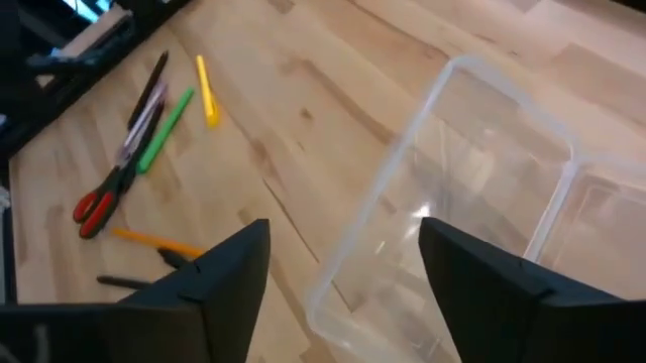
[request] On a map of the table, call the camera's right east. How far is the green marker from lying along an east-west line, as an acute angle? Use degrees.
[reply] 65
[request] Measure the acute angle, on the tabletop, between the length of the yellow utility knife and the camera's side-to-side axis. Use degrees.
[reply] 71
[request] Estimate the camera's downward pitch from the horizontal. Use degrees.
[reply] 60
